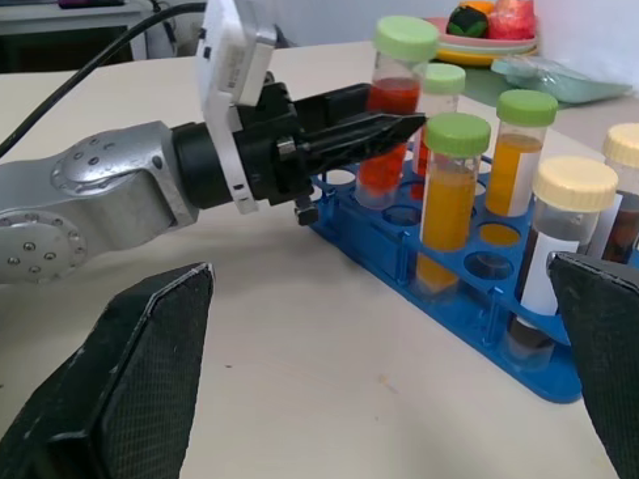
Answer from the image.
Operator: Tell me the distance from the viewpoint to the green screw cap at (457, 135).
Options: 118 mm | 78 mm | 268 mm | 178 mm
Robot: 268 mm
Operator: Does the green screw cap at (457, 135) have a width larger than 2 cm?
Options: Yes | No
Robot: Yes
